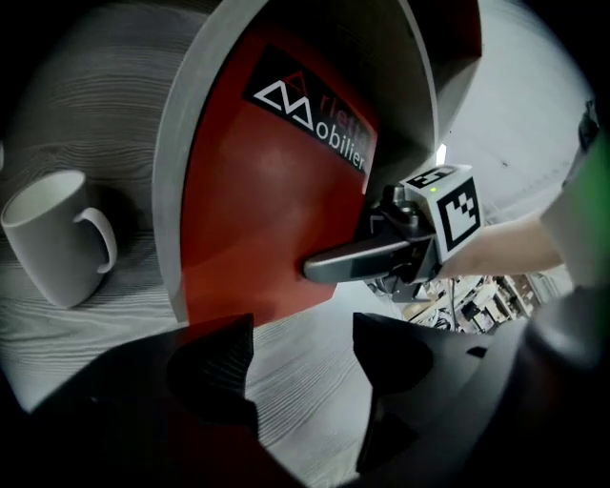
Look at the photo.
Query: Can you tell how far the grey divider near (175, 210) is from the camera? Give it in mm. Reply in plain English.
Result: The distance between the camera and the grey divider near (175, 210) comes out to 49 millimeters.
Query: Pixel (308, 284) or pixel (275, 244), farther from camera? Reply in plain English.
Result: From the camera's viewpoint, the farther of pixel (308, 284) and pixel (275, 244) is pixel (308, 284).
Query: Please report the distance between the lens and pixel (381, 234). Give it in mm. Reply in plain English.
Result: From where the picture was taken, pixel (381, 234) is about 124 millimeters away.
Query: Please compute the straight-line distance between the grey divider near (175, 210) and pixel (348, 325). Give it in mm. Reply in plain English.
Result: The distance of the grey divider near (175, 210) from pixel (348, 325) is about 235 millimeters.
